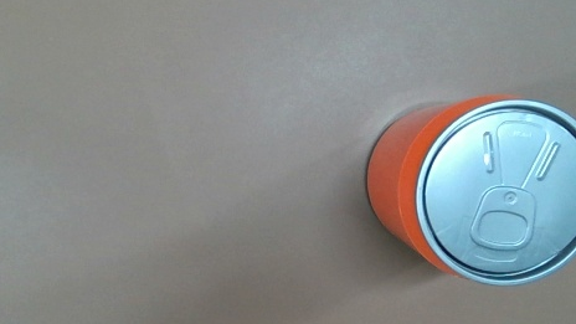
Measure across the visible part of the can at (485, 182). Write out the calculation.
Real size ~ 16.3 cm
Edges: (467, 277), (503, 95)
Apparent size = sqrt((503 - 467)**2 + (277 - 95)**2) = 186 px
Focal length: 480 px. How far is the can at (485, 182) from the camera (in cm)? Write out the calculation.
Distance from the camera = focal length * real size / apparent size = 480 * 16.3 / 186 = 42.1 cm
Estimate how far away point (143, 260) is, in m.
0.654
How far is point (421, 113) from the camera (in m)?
0.526
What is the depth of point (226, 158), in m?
0.627
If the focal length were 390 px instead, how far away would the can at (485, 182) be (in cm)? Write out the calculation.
Distance from the camera = focal length * real size / apparent size = 390 * 16.3 / 186 = 34.2 cm
